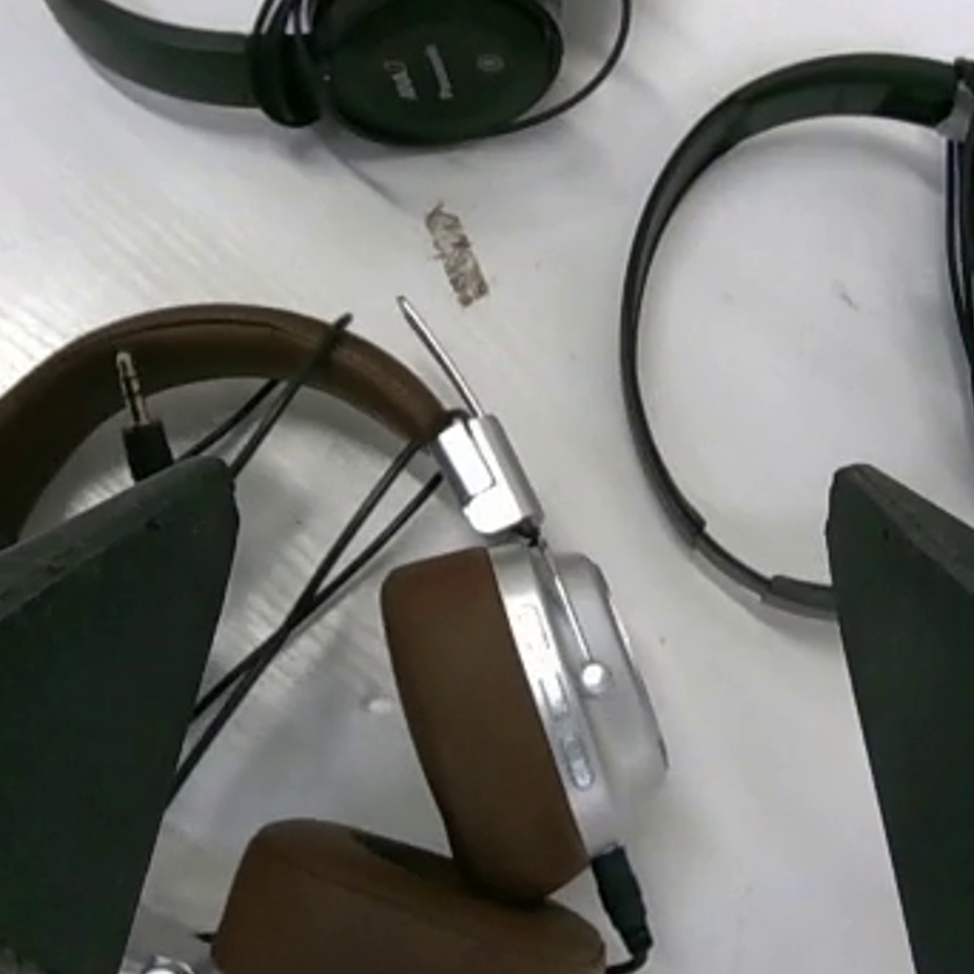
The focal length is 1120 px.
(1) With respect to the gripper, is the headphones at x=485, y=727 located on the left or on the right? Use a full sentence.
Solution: To reach the headphones at x=485, y=727, the hand has to go left.
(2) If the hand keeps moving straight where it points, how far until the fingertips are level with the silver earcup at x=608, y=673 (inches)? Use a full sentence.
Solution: The forward distance from the fingertips along the tool axis to the silver earcup at x=608, y=673 is 0.5 inches.
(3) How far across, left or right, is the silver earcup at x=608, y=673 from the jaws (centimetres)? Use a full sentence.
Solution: To be in line with the silver earcup at x=608, y=673, the fingertips should slide 1.4 centimetres to the right.
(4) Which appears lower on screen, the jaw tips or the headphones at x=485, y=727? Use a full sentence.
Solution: In the photo, the headphones at x=485, y=727 appears lower than the jaw tips.
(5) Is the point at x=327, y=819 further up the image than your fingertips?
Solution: No.
